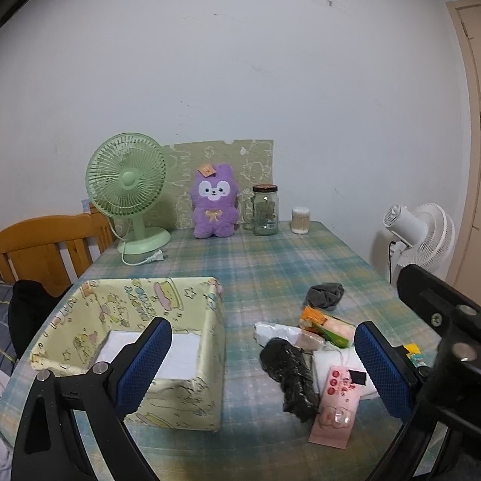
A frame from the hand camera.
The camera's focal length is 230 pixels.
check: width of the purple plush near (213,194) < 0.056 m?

Nope.

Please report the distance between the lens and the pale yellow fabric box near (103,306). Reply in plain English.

Close to 0.274 m.

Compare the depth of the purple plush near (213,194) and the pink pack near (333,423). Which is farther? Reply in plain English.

The purple plush is deeper.

